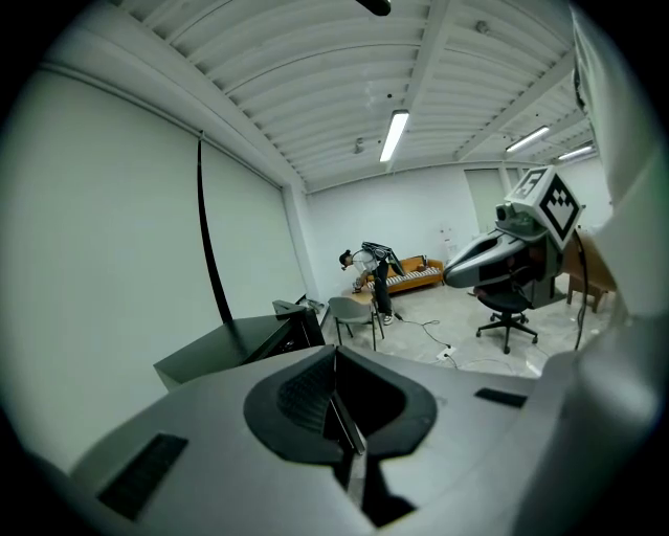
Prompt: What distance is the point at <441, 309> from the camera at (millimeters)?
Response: About 2199 mm.

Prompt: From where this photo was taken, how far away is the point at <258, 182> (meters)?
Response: About 1.957 m.

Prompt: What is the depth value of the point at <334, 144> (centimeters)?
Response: About 225.4 cm.

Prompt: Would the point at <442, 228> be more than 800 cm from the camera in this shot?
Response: Nope.

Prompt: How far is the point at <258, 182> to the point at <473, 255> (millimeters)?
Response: About 2497 mm.

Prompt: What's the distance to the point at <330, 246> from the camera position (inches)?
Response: About 145.6 in.

